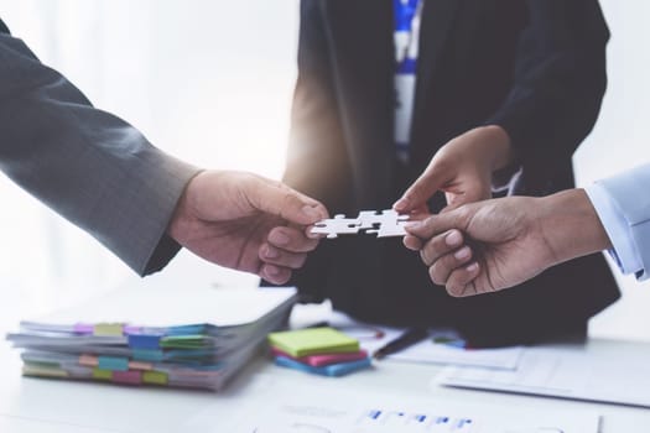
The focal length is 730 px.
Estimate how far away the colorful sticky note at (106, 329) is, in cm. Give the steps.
Edge pixels: (93, 329), (123, 329)
Physical size ≈ 4.2 cm
Size in pixels = 123 − 93 = 30 px
Distance from the camera = focal length × physical size / size in pixels = 730 × 4.2 / 30 = 102.2 cm
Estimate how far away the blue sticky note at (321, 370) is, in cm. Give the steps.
Edge pixels: (275, 363), (371, 366)
Physical size ≈ 13.4 cm
Size in pixels = √((371 − 275)² + (366 − 363)²) = 96 px
Distance from the camera = focal length × physical size / size in pixels = 730 × 13.4 / 96 = 101.9 cm
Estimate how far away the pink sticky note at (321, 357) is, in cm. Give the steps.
Edge pixels: (272, 353), (366, 356)
Physical size ≈ 13.2 cm
Size in pixels = √((366 − 272)² + (356 − 353)²) = 94 px
Distance from the camera = focal length × physical size / size in pixels = 730 × 13.2 / 94 = 102.5 cm
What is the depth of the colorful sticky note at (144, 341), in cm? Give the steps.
Edge pixels: (127, 340), (159, 342)
Physical size ≈ 4.4 cm
Size in pixels = √((159 − 127)² + (342 − 340)²) = 32 px
Distance from the camera = focal length × physical size / size in pixels = 730 × 4.4 / 32 = 100.4 cm
